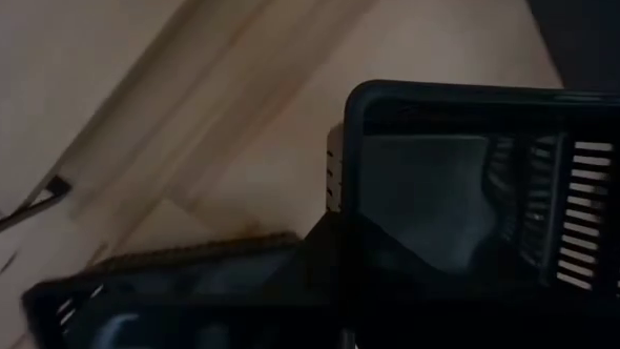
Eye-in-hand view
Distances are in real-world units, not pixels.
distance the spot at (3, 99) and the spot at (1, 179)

About 1.7 inches.

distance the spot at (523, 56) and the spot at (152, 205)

About 10.2 inches.

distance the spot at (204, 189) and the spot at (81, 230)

About 3.2 inches.

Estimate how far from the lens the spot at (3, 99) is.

About 6.8 inches.

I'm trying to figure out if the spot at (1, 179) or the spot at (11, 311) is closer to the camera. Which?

The spot at (1, 179).

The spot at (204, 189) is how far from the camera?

About 8.6 inches.

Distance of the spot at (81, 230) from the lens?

About 8.6 inches.

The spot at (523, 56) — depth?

About 8.6 inches.

